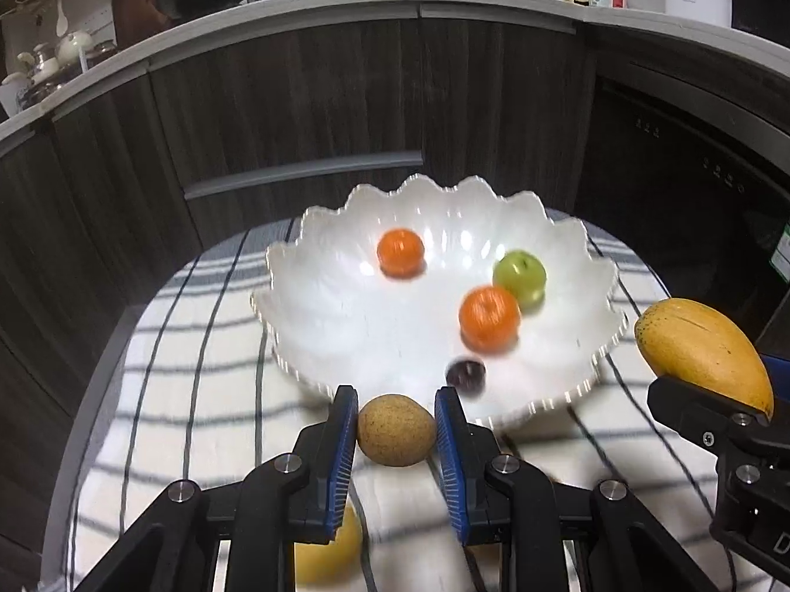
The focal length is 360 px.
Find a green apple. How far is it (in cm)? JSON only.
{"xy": [518, 274], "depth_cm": 28.6}
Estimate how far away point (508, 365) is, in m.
0.268
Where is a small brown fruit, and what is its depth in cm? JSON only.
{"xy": [396, 430], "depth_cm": 10.8}
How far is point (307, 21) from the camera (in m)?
0.529
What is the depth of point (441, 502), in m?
0.202
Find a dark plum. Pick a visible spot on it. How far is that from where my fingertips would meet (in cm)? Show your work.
Where the fingertips would meet: pixel (395, 400), depth: about 13.1 cm
Dark plum: pixel (466, 375), depth: about 23.9 cm
Ahead = object depth - fingertip depth = 23.9 - 13.1 = 10.8 cm
Right of the fingertips: about 4.8 cm
Down from the fingertips: about 1.2 cm
Total distance = sqrt(ahead^2 + right^2 + down^2) = sqrt(10.8^2 + 4.8^2 + 1.2^2) = 11.9 cm
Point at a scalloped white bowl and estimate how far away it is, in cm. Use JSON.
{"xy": [318, 312], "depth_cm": 30.6}
